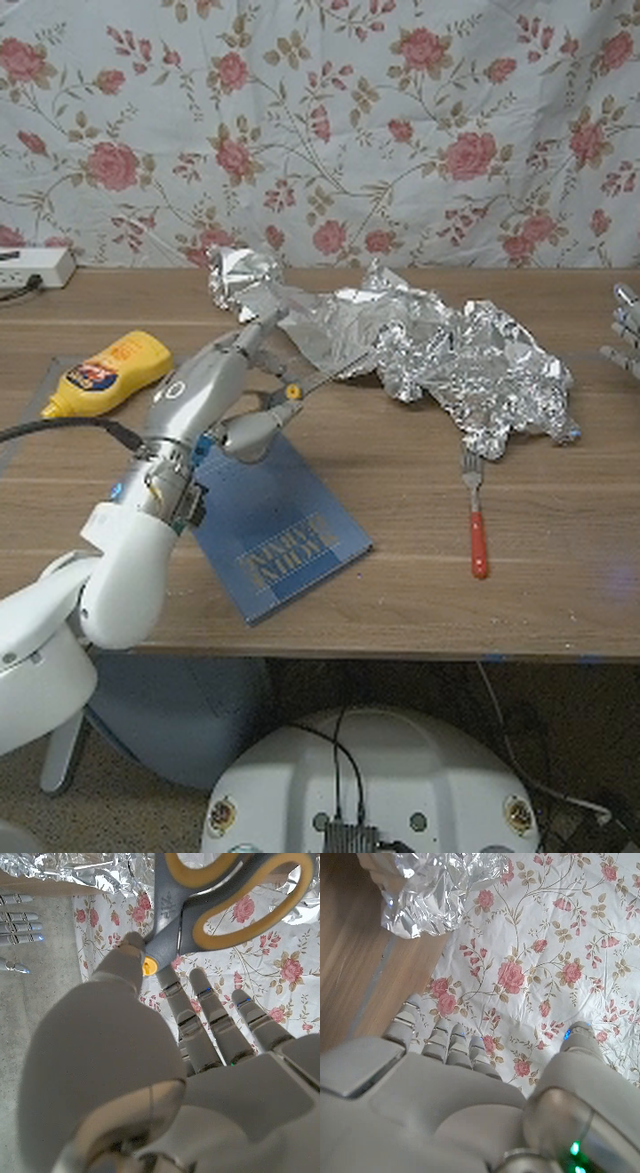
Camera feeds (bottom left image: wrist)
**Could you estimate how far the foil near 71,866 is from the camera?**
34.2 cm

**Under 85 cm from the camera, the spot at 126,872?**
yep

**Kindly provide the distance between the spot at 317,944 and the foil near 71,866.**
57.5 cm

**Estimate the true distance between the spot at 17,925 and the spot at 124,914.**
40.2 cm

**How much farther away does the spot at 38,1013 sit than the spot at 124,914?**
18.9 cm

